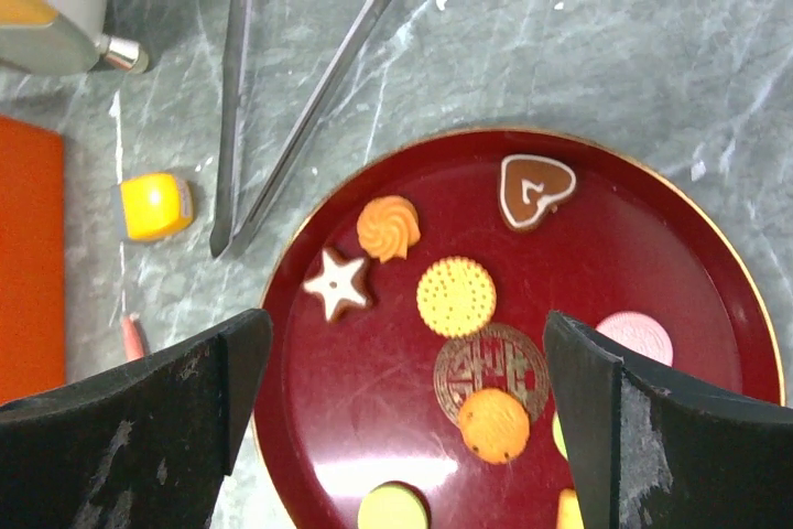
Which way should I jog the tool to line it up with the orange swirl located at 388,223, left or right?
left
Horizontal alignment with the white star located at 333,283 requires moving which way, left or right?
left
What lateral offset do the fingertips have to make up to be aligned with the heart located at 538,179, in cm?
7.3 to the right
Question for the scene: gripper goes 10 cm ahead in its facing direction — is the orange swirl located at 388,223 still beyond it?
Yep.
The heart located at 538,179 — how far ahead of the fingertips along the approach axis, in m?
0.140
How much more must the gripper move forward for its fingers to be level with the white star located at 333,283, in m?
0.106
